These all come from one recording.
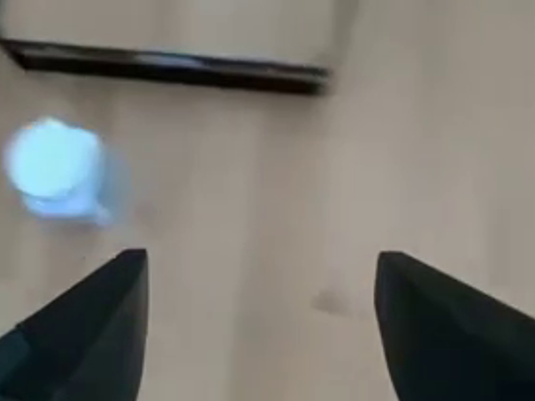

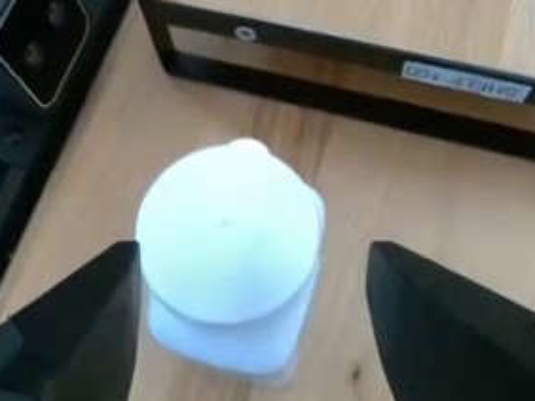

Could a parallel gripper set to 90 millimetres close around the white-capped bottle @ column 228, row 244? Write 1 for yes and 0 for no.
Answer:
1
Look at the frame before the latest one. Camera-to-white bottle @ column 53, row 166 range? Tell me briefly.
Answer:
Around 307 millimetres.
